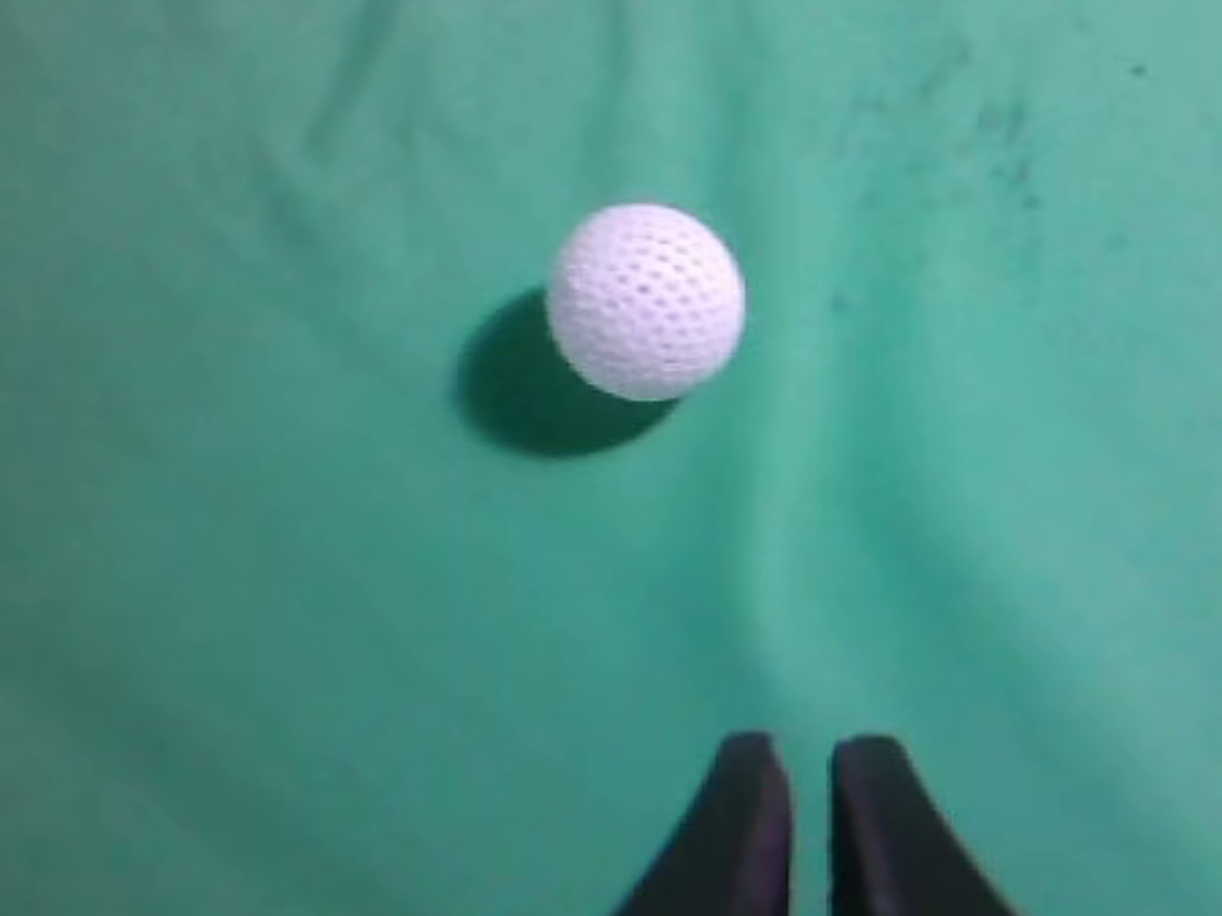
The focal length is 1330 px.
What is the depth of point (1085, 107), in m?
0.319
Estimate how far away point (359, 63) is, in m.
0.311
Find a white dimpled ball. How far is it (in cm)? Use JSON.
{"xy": [646, 296], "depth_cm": 25.2}
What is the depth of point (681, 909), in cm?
8.4
